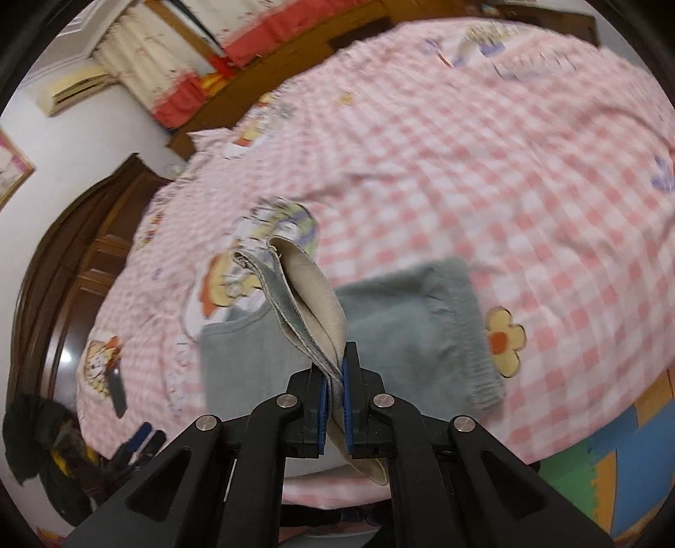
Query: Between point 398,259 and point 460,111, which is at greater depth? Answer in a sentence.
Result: Point 460,111 lies farther out.
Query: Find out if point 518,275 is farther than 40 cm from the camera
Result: no
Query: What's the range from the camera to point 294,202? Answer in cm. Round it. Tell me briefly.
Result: Maybe 39 cm.
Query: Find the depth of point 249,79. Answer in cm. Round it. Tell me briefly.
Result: About 156 cm.
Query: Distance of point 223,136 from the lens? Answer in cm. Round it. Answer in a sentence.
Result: It's about 98 cm away.
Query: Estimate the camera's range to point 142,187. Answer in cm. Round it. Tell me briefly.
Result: 134 cm, roughly.
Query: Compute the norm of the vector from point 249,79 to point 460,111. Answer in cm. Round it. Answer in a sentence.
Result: They're about 211 cm apart.
